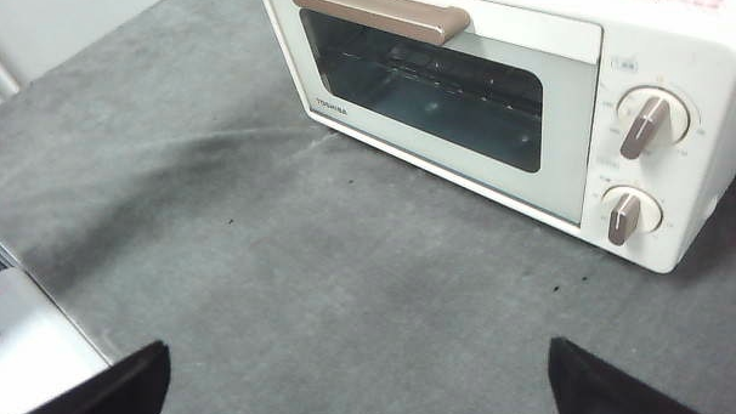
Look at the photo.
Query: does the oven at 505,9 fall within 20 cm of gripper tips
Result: No
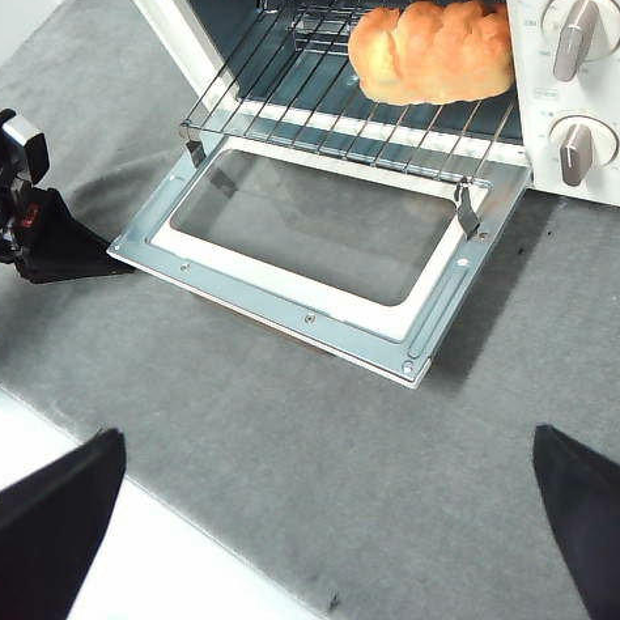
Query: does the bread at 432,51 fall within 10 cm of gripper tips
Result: No
